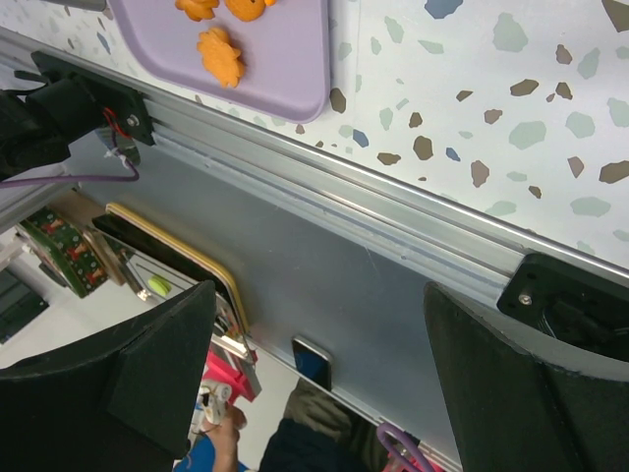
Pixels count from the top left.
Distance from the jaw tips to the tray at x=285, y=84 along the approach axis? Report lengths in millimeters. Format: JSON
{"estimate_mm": 196}
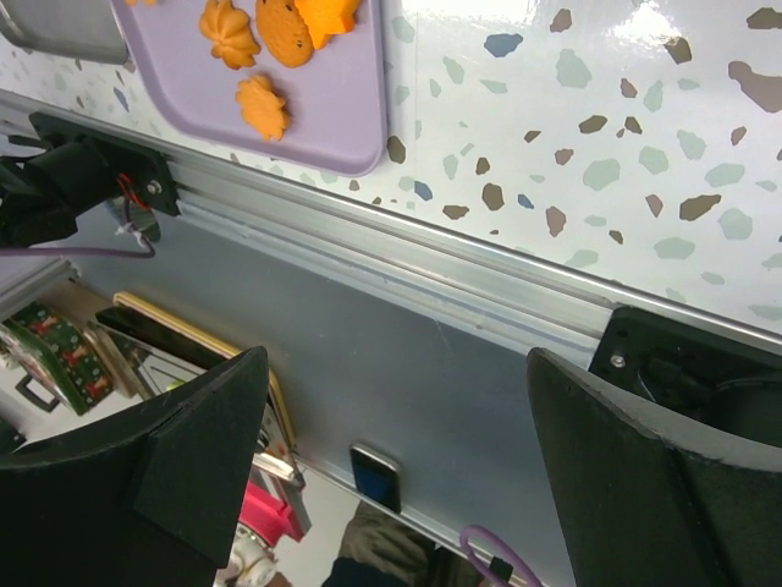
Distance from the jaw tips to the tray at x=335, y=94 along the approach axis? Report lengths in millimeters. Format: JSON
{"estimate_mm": 213}
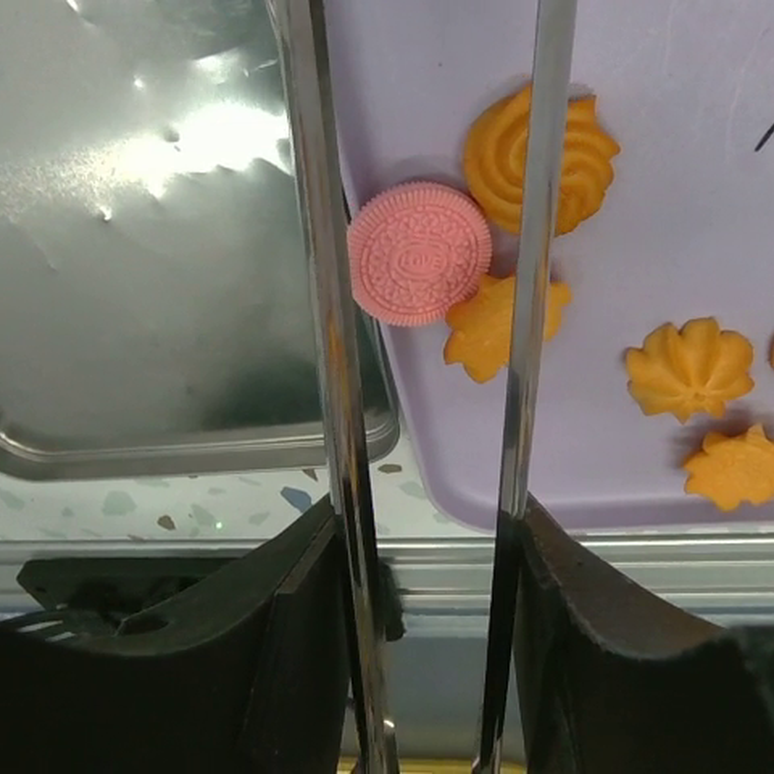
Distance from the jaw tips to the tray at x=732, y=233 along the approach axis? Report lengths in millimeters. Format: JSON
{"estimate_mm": 77}
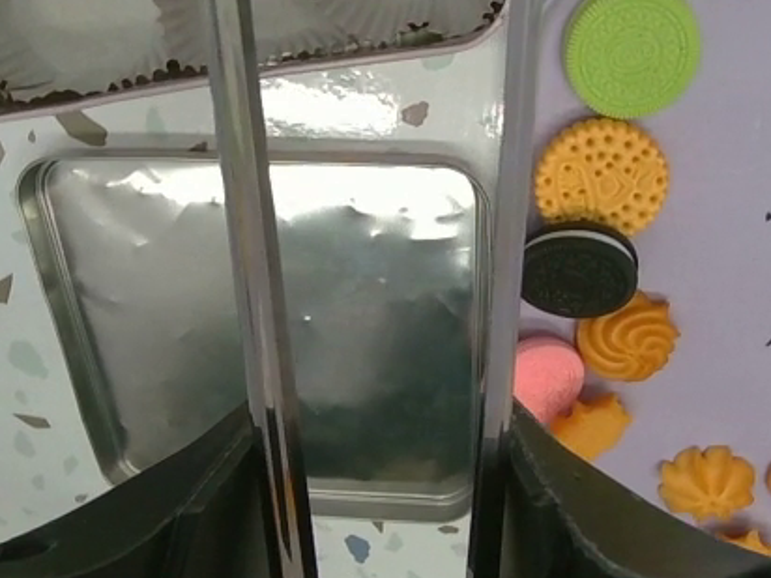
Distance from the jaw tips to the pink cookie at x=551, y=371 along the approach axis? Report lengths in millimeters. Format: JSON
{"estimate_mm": 91}
